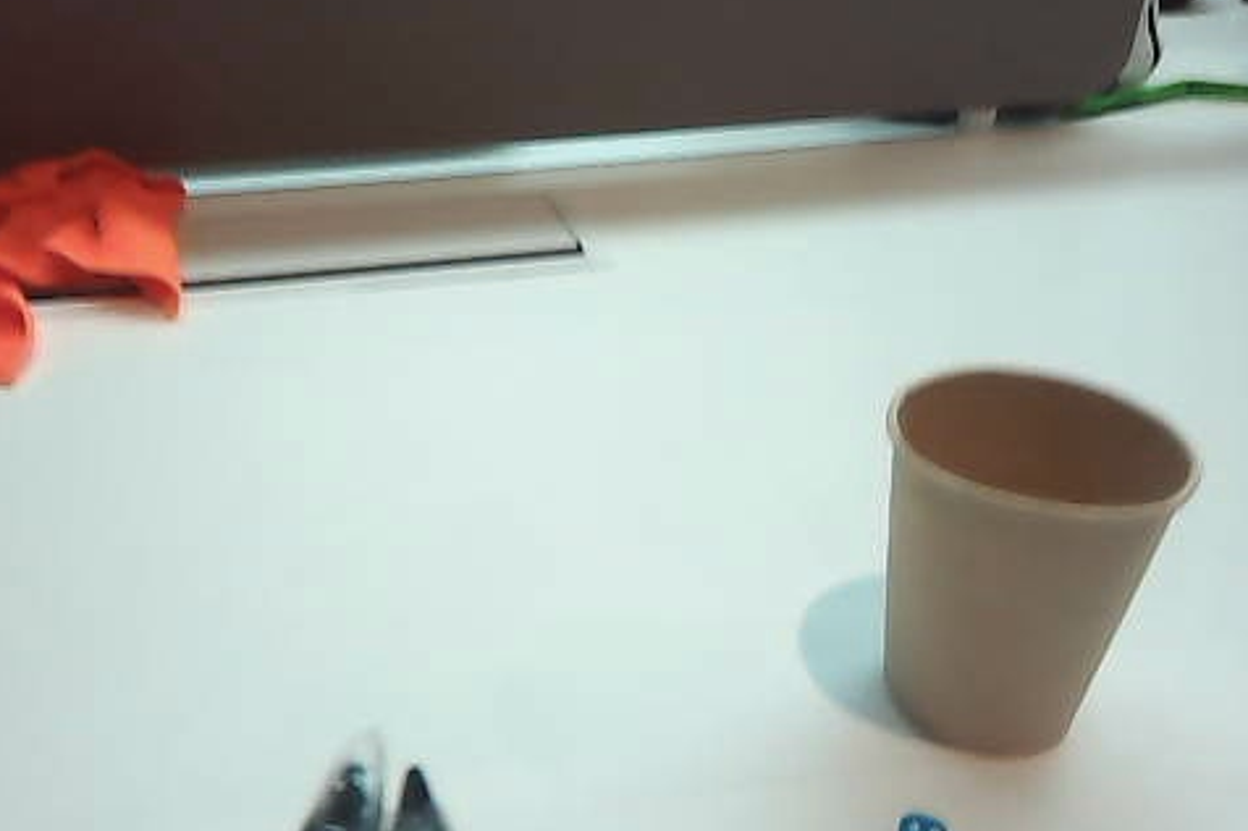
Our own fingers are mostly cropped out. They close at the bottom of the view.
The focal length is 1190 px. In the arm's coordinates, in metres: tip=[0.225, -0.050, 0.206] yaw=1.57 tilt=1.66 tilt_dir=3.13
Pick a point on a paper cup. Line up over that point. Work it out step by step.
Paper cup: pixel (1029, 551)
Where the gripper would land: below the picture
Offset right in the picture ~ 0.136 m
Offset up in the picture ~ 0.179 m
Picture right, in the arm's axes = (cos(yaw), sin(yaw)) = (cos(1.57), sin(1.57)) = (0.001, 1.000)
Picture up, in the arm's axes = (-sin(yaw), cos(yaw)) = (-1.000, 0.001)
Move = offset right * picture right + offset up * picture up = 0.136 * (0.001, 1.000) + 0.179 * (-1.000, 0.001) = (-0.179, 0.136) m
Target = tip + move = (0.225, -0.050) + (-0.179, 0.136) = (0.046, 0.086) m
Distance to move = sqrt((-0.179)**2 + 0.136**2) = 0.225 m
Lined up before moving (within 0.02 m)? 0.225 >= 0.02, so no
